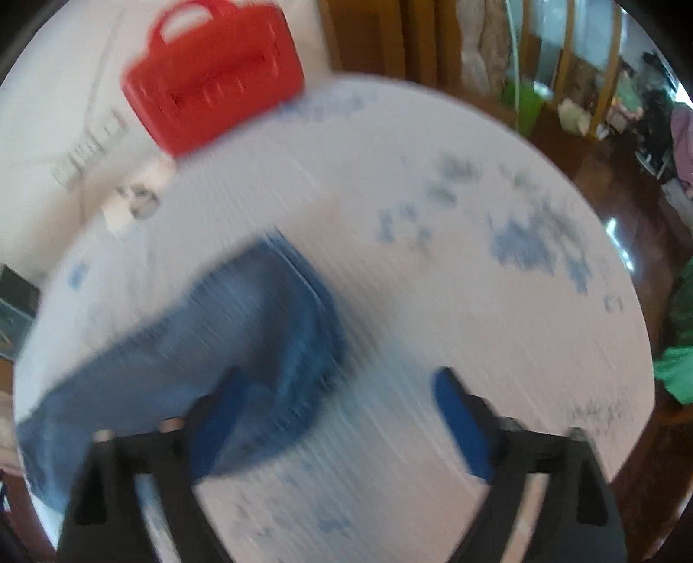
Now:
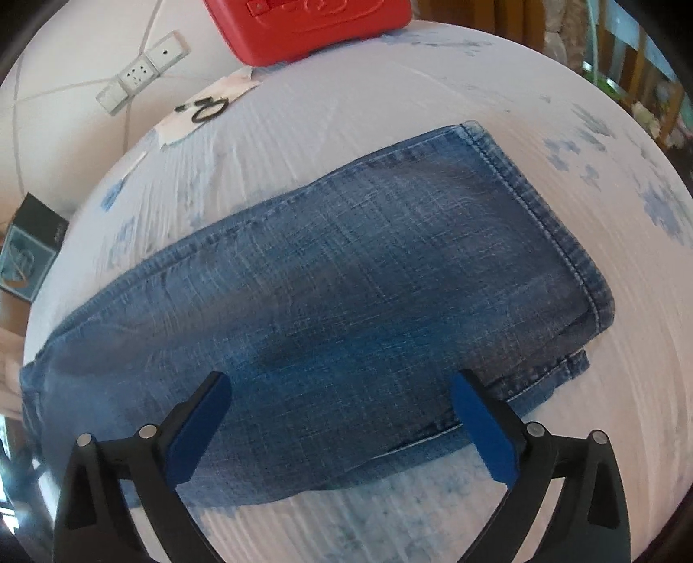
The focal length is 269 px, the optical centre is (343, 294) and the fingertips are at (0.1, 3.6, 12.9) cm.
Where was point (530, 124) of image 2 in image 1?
[374, 196]
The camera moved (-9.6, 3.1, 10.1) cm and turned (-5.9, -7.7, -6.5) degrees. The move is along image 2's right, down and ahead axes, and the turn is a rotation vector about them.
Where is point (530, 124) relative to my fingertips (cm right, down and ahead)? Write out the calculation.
In image 1: (374, 196)
Lens distortion: too large to triangulate
Depth ~ 17.0 cm
Right of the camera ~ 17.8 cm
Down from the camera ~ -16.2 cm
From the fingertips = (right, down, depth) - fingertips = (17.8, -16.2, 17.0) - (0.1, 3.6, 12.9) = (17.7, -19.8, 4.1) cm
If I closed now, would that point be between the fingertips? no
